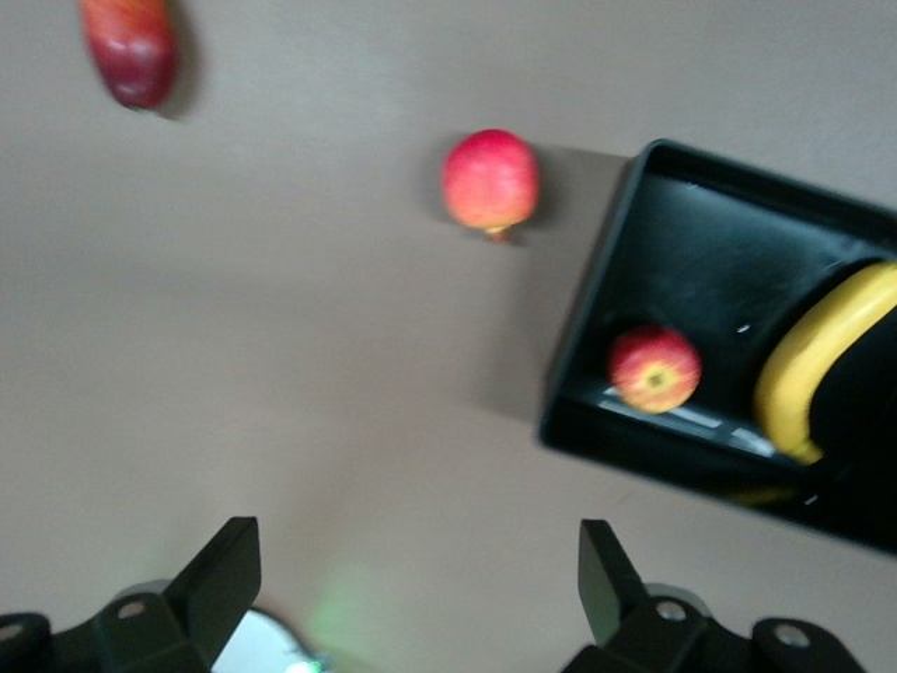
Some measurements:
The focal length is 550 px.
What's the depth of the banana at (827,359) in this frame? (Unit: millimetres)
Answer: 443 mm
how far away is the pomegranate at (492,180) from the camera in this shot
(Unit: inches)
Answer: 15.8 in
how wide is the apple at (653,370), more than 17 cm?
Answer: nope
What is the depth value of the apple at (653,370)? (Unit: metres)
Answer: 0.437 m
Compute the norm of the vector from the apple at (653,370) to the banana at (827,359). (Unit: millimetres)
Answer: 147 mm
